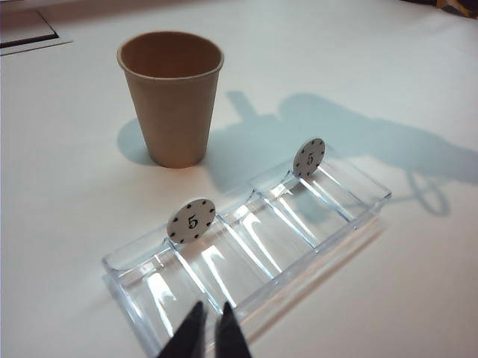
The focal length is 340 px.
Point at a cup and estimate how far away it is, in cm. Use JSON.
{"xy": [172, 67], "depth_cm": 28.5}
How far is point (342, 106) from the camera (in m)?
0.39
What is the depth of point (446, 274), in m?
0.25
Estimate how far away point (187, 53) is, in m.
0.28
